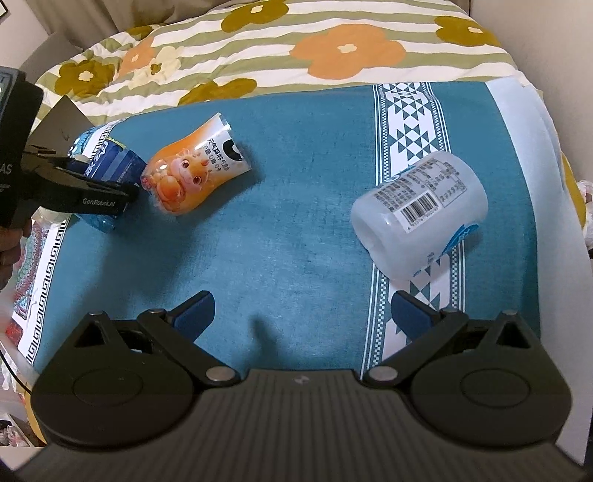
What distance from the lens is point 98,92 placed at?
2.776ft

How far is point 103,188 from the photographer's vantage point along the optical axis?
0.175m

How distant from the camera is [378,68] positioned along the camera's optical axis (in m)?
0.534

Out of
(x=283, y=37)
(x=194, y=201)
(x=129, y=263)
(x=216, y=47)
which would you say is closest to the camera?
(x=194, y=201)

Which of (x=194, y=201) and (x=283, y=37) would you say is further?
(x=283, y=37)

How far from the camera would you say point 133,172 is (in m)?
0.237

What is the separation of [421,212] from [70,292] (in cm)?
36.6

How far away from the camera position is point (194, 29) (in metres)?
0.811

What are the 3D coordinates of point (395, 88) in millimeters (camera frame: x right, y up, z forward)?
(105, 157, 265)

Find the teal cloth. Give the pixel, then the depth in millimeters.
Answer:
(297,223), 218 millimeters

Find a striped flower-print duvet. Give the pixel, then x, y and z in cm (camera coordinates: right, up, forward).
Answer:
(297,41), at (-0.9, 52.3, 63.8)

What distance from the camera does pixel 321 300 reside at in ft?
0.624

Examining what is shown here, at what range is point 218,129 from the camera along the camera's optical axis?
0.200 m

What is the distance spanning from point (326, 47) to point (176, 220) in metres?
0.617

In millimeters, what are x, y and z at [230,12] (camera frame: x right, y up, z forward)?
(-269, 841, 800)

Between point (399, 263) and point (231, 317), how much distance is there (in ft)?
0.421

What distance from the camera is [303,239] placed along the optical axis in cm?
21.1

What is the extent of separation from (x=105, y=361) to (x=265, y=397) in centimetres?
4.2

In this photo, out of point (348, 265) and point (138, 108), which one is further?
point (138, 108)

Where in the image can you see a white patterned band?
(411, 122)

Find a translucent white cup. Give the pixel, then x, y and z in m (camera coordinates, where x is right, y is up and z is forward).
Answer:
(423, 219), at (0.066, 0.006, 0.138)
